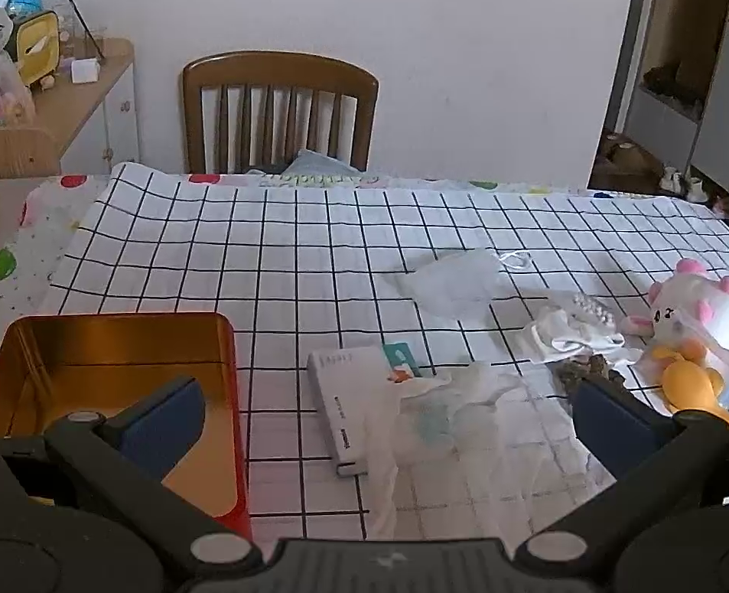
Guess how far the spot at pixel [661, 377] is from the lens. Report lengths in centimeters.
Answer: 49.2 cm
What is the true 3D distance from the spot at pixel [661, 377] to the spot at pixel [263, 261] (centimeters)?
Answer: 42.0 cm
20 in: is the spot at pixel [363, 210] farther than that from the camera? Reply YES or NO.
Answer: YES
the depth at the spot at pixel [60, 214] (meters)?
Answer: 0.628 m
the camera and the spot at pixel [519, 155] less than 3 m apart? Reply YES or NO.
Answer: YES
